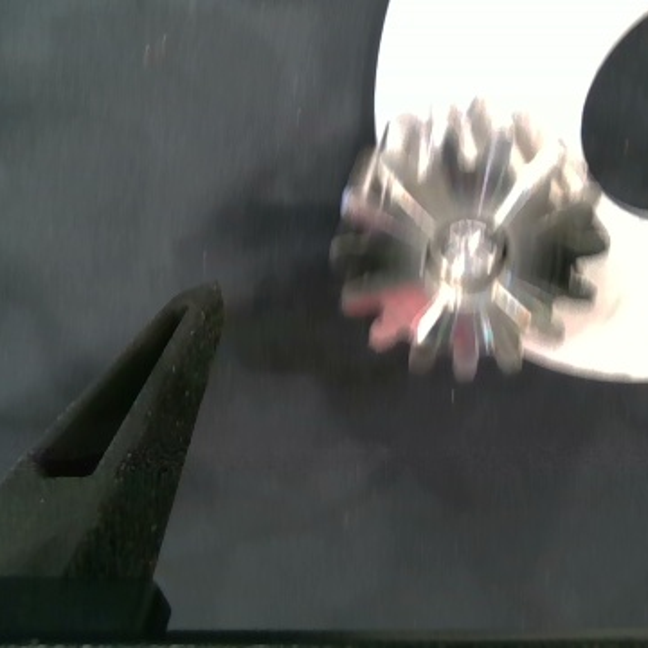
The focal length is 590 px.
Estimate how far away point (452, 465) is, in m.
0.190
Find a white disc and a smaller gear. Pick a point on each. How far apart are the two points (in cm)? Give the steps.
White disc: pixel (515, 53), depth ≈ 12.0 cm
Smaller gear: pixel (467, 236), depth ≈ 10.6 cm
Gap in the image plane ≈ 4.2 cm
Depth gap = 12.0 - 10.6 = 1.4 cm
Distance = √(gap in the image plane² + depth gap²) = √(4.2² + 1.4²) = 4.4 cm
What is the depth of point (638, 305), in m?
0.145
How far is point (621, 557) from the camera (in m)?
0.210
